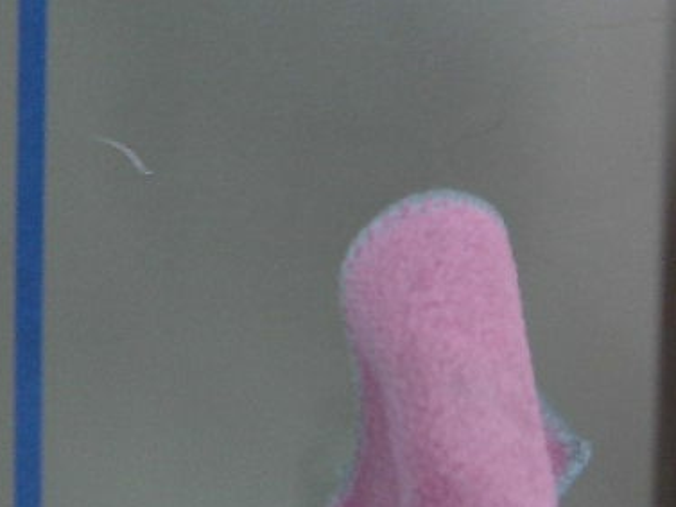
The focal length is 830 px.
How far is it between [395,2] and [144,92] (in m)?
0.099

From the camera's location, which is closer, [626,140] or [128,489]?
[626,140]

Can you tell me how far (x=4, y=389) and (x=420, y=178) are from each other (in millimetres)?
175

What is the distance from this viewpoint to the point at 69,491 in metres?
0.332

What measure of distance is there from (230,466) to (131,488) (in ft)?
0.124

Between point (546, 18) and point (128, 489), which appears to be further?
point (128, 489)

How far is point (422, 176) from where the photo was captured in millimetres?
315

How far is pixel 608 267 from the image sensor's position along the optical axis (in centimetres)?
31.5

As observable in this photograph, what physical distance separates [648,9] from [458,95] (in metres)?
0.080

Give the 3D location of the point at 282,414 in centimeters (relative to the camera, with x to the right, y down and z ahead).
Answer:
(-2.1, 6.2, 32.7)

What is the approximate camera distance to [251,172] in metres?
0.316

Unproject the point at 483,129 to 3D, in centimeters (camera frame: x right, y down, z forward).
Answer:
(5.5, -4.7, 31.1)

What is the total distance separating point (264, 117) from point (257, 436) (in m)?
0.122

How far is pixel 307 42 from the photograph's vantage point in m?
0.310

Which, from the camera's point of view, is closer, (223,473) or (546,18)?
(546,18)

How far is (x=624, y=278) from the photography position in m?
0.315

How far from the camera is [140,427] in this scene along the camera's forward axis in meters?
0.329

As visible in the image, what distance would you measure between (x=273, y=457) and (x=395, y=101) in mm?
145

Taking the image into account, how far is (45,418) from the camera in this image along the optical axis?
0.329 meters

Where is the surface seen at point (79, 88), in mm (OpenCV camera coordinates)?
(-94, -61, 314)

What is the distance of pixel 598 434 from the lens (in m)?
0.321
